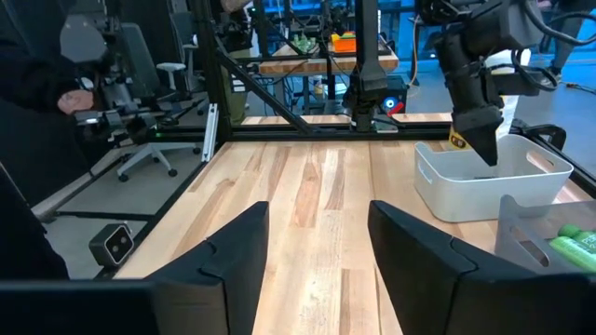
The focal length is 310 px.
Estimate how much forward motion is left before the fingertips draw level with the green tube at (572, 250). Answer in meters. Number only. 0.210
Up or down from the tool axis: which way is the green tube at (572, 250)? down
